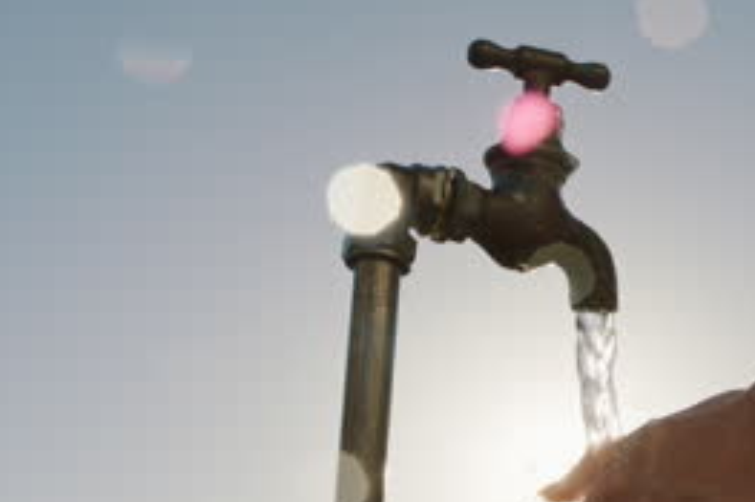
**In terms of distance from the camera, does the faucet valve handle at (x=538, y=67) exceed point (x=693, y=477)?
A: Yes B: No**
A

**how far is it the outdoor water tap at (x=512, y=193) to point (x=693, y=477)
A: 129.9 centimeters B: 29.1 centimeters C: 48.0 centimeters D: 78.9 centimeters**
B

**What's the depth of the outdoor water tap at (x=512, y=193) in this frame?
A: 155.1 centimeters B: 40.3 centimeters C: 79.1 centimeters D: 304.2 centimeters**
C

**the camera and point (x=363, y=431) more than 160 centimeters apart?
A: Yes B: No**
B

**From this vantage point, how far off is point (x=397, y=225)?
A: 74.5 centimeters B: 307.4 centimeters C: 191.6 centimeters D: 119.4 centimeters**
A

